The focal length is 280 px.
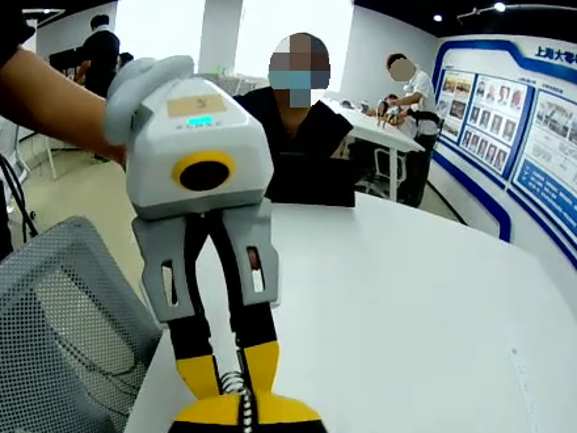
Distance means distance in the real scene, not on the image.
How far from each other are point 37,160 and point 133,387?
13.514ft

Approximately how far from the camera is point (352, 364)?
292 mm

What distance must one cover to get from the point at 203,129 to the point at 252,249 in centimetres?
8.0

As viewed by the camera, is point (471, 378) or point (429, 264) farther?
point (429, 264)

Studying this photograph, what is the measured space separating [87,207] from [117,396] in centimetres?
216.3

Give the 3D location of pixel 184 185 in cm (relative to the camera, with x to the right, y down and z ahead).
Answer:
(-4.8, -1.6, 12.3)

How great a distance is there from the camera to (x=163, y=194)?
0.128 metres

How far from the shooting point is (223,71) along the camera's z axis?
410.9 cm

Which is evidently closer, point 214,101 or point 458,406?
point 214,101

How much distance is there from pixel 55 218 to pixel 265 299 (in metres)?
2.323

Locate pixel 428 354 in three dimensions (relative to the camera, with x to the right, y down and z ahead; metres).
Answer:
(0.207, 0.184, 0.322)

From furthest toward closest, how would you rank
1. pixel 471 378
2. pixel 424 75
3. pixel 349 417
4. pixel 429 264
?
pixel 424 75 → pixel 429 264 → pixel 471 378 → pixel 349 417

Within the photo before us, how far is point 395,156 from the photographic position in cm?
207.2

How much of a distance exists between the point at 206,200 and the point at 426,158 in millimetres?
2573

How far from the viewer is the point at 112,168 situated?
249.3cm

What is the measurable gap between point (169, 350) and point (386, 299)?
1.063 ft

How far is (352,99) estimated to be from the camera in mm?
4214

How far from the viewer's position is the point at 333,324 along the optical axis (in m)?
0.342

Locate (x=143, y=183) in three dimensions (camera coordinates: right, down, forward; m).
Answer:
(-0.066, -0.018, 0.115)

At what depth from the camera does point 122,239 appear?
5.169 ft

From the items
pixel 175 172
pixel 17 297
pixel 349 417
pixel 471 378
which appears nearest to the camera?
pixel 175 172

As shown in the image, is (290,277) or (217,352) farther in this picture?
(290,277)

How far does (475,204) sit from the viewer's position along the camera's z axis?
275.3cm
